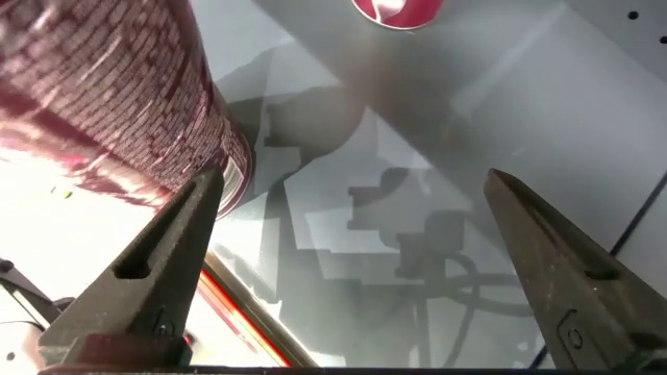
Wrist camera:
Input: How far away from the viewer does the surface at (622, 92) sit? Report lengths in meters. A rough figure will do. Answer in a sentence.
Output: The camera sees the surface at (622, 92) at a depth of 0.24 m.
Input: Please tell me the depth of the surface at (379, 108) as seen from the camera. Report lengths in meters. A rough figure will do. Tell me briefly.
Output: The depth of the surface at (379, 108) is 0.21 m.
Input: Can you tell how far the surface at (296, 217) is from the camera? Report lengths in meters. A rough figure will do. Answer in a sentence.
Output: From the look of it, the surface at (296, 217) is 0.19 m from the camera.
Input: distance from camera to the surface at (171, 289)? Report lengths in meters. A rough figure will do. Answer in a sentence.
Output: The camera sees the surface at (171, 289) at a depth of 0.08 m.
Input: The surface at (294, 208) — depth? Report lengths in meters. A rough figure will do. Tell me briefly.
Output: The scene depth at the surface at (294, 208) is 0.19 m.
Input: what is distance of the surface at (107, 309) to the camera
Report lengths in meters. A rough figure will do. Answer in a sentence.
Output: The estimated depth of the surface at (107, 309) from the camera is 0.07 m.
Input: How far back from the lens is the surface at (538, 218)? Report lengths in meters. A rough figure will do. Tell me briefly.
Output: The depth of the surface at (538, 218) is 0.09 m.
